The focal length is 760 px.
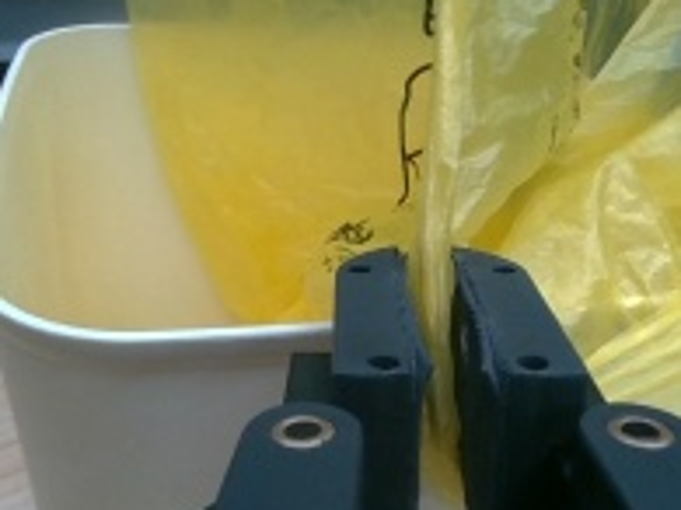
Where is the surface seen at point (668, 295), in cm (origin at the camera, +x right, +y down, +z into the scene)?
(5.3, 0.7, 12.2)

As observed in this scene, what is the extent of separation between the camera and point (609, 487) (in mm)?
63

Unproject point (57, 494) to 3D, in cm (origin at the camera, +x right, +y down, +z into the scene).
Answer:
(-4.0, 3.4, 10.7)

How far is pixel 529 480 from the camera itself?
76 mm

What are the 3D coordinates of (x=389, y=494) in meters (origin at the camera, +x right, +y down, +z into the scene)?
(0.005, 0.025, 0.078)

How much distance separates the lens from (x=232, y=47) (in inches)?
8.30

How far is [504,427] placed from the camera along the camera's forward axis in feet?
0.248

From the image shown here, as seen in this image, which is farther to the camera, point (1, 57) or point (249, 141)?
point (1, 57)

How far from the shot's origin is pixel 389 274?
0.102m

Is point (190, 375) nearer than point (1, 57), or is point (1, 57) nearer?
point (190, 375)

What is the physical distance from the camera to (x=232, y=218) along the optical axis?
219 mm

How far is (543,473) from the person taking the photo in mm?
76

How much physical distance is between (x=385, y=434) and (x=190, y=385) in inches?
1.11

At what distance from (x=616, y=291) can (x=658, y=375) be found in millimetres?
20

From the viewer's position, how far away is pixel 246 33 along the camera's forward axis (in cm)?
20.8

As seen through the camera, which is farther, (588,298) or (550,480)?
(588,298)

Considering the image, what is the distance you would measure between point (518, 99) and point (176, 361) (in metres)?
0.079

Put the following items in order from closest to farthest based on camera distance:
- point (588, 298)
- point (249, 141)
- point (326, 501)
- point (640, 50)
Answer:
point (326, 501) < point (588, 298) < point (640, 50) < point (249, 141)

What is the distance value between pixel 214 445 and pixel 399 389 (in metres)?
0.035

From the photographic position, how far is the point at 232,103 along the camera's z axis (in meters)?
0.213

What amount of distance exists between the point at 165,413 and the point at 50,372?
0.049 ft

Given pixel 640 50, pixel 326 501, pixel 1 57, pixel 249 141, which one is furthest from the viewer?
pixel 1 57
